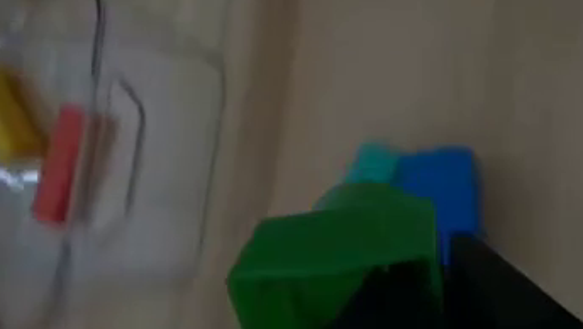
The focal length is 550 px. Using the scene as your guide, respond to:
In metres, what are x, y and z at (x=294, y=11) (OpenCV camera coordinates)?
(0.003, -0.089, 0.325)

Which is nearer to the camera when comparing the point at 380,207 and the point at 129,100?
the point at 380,207

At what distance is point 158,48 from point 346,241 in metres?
0.298

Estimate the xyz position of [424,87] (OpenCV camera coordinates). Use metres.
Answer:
(0.071, -0.041, 0.285)

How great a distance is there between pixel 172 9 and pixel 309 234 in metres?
0.294

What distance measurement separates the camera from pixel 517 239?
0.841 feet

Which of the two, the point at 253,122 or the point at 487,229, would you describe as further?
the point at 253,122

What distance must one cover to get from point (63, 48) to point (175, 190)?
13.6 cm

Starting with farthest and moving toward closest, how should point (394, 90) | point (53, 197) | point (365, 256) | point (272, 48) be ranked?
point (53, 197) → point (272, 48) → point (394, 90) → point (365, 256)

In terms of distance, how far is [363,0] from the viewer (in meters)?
0.305

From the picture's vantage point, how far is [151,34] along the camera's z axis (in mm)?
371

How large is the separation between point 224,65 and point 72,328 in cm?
19.5

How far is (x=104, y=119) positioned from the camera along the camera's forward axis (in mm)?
383

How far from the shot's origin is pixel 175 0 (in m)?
0.365

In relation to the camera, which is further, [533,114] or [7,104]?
[7,104]

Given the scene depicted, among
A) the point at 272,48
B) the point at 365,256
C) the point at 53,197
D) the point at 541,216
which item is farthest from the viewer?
the point at 53,197

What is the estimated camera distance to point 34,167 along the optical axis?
0.407m

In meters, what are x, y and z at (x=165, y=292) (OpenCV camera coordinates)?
(-0.074, 0.077, 0.350)

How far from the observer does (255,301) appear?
0.095 metres

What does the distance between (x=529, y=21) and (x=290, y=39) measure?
0.135 m

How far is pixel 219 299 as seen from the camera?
332 millimetres

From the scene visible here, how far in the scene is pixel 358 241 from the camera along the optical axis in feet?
0.320

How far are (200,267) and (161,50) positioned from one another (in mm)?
138
